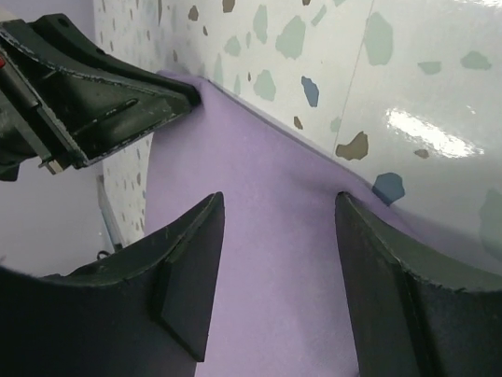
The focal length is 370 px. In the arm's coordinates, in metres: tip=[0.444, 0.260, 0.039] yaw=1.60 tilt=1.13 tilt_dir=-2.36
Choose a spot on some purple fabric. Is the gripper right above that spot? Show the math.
Purple fabric: pixel (280, 321)
Spot straight below the gripper: (321, 194)
Offset right in the image ≈ -0.021 m
Offset up in the image ≈ -0.069 m
Image right, in the arm's axes = (cos(yaw), sin(yaw)) = (cos(1.60), sin(1.60)) = (-0.029, 1.000)
Image up, in the arm's axes = (-sin(yaw), cos(yaw)) = (-1.000, -0.029)
Move = offset right × image right + offset up × image up = -0.021 × (-0.029, 1.000) + (-0.069) × (-1.000, -0.029) = (0.070, -0.019) m
New position = tip + move = (0.444, 0.260) + (0.070, -0.019) = (0.514, 0.241) m
Length of the move = √(0.070² + (-0.019)²) = 0.073 m
Lined up (within 0.02 m)? 0.073 ≥ 0.02, so no
